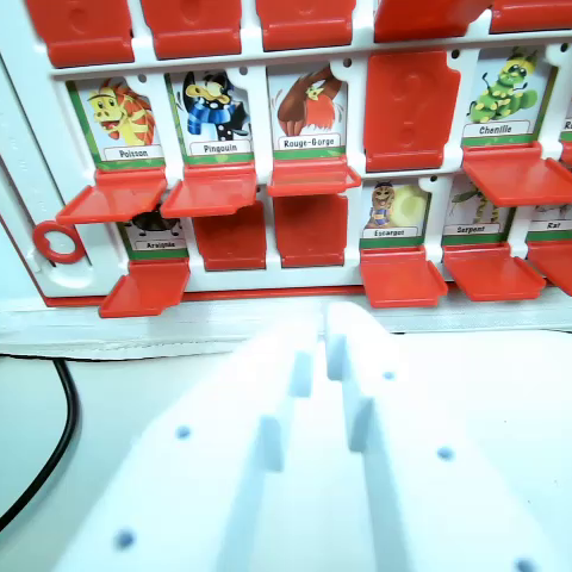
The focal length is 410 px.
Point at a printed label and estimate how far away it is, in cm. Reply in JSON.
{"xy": [117, 122], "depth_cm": 14.3}
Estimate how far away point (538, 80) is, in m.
0.130
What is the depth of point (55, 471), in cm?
19.0
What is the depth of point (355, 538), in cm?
17.7
